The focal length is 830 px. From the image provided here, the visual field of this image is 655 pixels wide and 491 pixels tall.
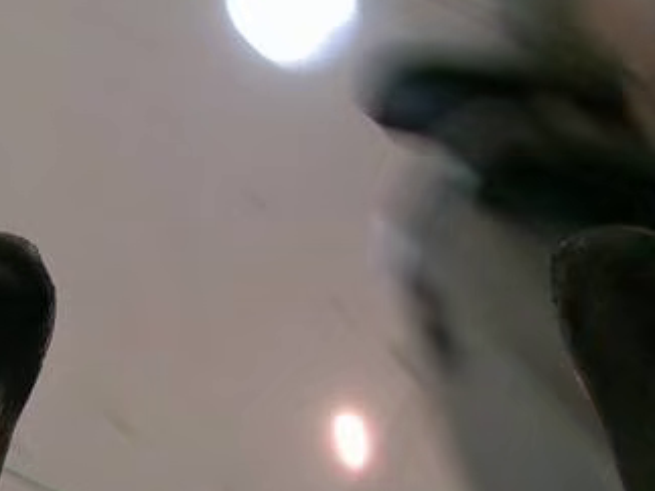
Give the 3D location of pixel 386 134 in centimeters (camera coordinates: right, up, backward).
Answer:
(4.7, 9.0, -67.2)

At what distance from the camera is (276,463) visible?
2.705ft

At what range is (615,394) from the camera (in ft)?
0.296

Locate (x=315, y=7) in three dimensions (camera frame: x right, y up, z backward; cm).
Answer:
(-0.9, 18.9, -64.7)

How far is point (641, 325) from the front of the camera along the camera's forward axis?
0.086 m

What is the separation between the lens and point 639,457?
86 millimetres

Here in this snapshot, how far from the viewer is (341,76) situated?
66.5 centimetres

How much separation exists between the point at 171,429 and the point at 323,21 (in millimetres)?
434

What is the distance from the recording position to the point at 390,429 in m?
0.779

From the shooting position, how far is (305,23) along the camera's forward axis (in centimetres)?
65.0

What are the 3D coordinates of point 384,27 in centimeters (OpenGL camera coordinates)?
(4.5, 17.2, -65.0)

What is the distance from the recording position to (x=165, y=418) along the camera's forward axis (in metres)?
0.827

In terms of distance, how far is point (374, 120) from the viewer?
2.196ft
